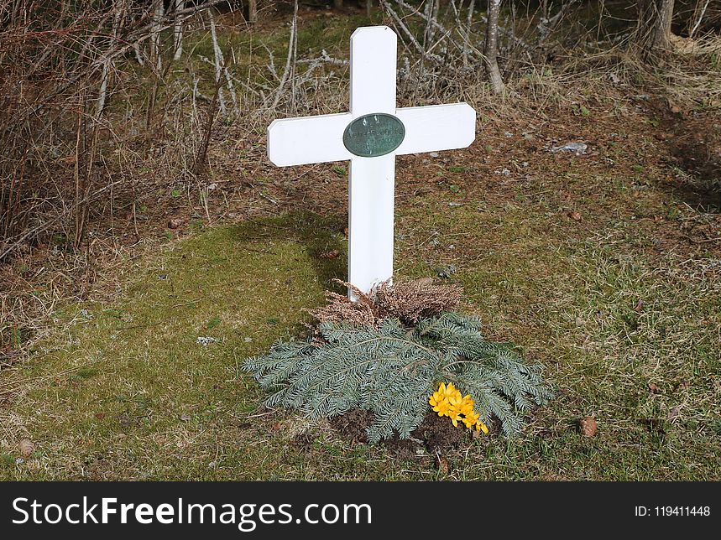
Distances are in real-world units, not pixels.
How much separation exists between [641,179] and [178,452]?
4.01 m

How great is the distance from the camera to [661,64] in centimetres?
785

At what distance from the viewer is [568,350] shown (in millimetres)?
4352

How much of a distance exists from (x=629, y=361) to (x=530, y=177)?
2333 millimetres

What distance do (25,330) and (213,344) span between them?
99 centimetres

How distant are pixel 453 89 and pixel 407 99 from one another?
1.41 feet

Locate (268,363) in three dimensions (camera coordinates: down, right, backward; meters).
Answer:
(0.43, -0.43, -4.01)

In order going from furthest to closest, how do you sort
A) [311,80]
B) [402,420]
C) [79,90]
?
[311,80]
[79,90]
[402,420]

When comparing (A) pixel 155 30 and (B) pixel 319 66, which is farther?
(B) pixel 319 66

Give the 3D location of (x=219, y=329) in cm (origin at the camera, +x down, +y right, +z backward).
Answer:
(31, -73, -450)

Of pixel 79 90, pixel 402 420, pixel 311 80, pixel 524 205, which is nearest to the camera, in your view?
pixel 402 420

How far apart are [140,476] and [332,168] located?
3494mm

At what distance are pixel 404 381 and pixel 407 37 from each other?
19.4 ft

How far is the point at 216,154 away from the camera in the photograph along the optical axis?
653cm

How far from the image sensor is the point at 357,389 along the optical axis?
375cm

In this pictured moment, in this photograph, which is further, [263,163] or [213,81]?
[213,81]

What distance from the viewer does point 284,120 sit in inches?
150

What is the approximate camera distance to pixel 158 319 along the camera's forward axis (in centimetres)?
459

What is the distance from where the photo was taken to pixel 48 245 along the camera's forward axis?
17.0 feet

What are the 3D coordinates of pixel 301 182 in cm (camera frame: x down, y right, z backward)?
(-64, -43, -631)

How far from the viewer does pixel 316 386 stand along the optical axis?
149 inches

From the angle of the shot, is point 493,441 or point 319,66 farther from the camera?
point 319,66

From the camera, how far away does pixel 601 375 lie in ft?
13.7
